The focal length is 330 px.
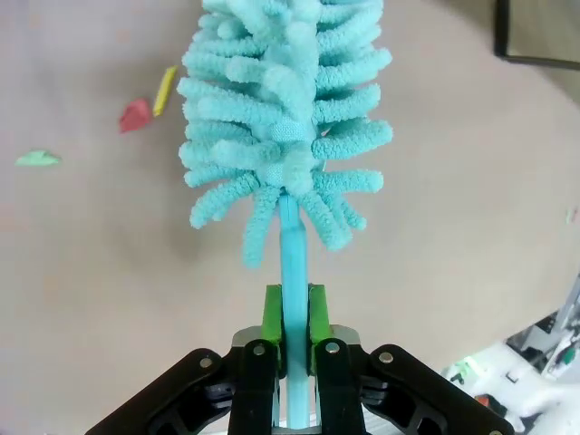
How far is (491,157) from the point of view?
29.2 cm

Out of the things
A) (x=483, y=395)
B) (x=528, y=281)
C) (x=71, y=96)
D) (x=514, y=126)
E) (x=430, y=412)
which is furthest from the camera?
(x=483, y=395)

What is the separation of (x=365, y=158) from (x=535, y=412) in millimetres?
735

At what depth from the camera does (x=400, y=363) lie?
100 mm

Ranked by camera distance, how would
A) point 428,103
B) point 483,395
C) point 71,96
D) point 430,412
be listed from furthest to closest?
point 483,395 > point 428,103 > point 71,96 > point 430,412

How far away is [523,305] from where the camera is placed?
47.0cm

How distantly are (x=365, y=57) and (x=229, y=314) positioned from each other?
0.667 feet

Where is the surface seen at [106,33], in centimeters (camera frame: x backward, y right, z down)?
(-14.3, -10.5, -10.7)

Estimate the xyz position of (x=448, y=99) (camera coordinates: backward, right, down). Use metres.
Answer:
(-0.245, 0.134, -0.105)

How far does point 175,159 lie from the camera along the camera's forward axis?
7.38 inches

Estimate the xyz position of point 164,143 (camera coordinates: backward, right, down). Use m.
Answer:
(-0.181, -0.075, -0.047)

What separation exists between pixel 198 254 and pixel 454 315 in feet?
1.067

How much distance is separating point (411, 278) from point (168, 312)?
225mm

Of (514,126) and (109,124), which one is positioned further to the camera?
(514,126)

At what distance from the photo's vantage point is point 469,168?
11.19 inches

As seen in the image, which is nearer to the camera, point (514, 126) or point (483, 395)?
point (514, 126)

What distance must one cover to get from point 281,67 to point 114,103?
0.122 metres

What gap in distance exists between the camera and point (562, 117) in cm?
33.1

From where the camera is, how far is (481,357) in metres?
0.651

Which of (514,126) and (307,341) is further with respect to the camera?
(514,126)

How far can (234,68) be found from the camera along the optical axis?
9.7 centimetres

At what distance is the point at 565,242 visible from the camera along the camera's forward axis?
469 millimetres

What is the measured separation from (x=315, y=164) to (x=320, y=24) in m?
0.051
